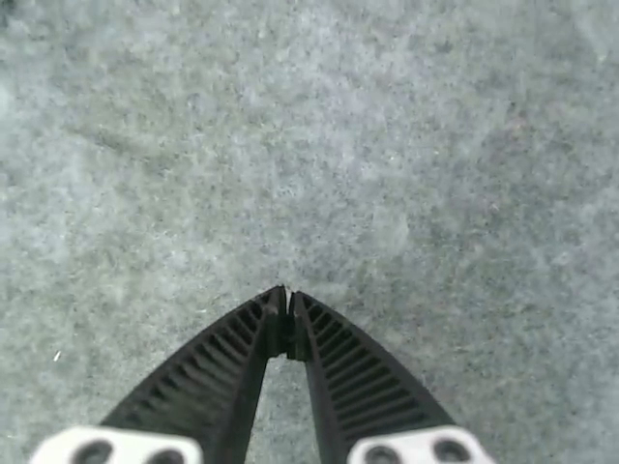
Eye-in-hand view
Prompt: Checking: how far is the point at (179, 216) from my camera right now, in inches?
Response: ~5.7 inches

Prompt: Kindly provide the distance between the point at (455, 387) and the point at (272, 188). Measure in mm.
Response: ~87 millimetres

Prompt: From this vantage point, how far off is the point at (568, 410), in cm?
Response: ~14.1 centimetres

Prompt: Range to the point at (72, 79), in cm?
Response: ~14.9 centimetres

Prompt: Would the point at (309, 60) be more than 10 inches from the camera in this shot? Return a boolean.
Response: false

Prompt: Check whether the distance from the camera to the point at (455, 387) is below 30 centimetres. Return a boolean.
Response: true

